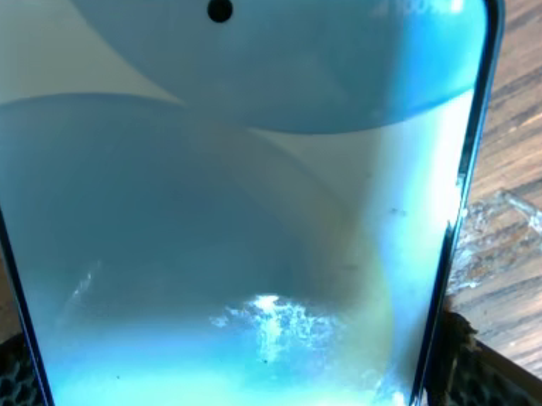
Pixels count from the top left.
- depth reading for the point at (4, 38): 5.7 centimeters
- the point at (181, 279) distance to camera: 7.5 centimeters
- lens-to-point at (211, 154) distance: 6.6 centimeters
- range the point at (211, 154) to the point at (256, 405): 5.2 centimeters
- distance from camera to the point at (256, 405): 8.9 centimeters
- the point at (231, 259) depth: 7.4 centimeters
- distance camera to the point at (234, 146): 6.6 centimeters
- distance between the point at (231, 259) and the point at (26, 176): 3.4 centimeters
